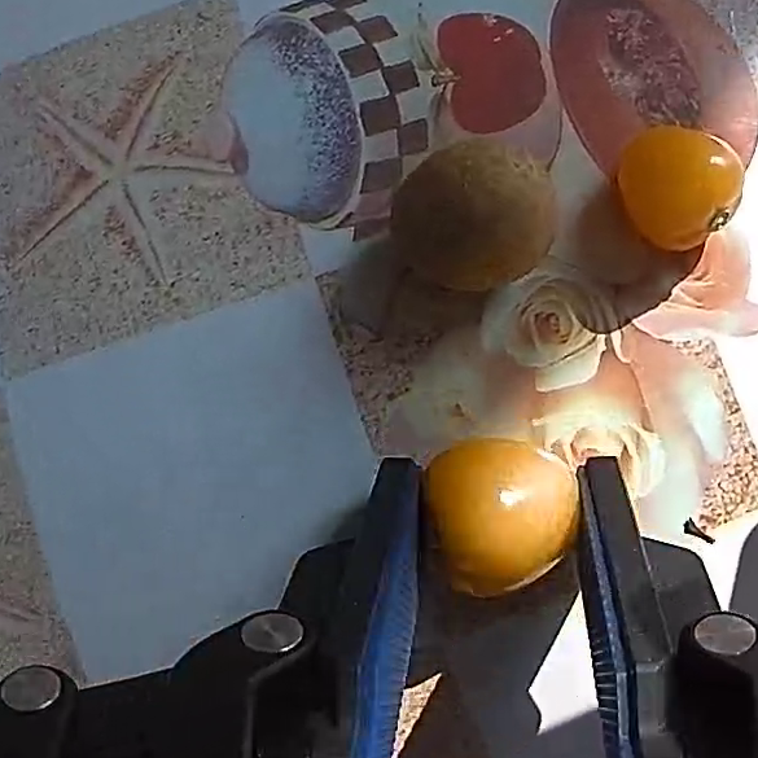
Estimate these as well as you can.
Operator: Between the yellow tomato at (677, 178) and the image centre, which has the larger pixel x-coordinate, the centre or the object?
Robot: the object
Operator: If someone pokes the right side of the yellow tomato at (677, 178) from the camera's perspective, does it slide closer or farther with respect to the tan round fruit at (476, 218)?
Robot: closer
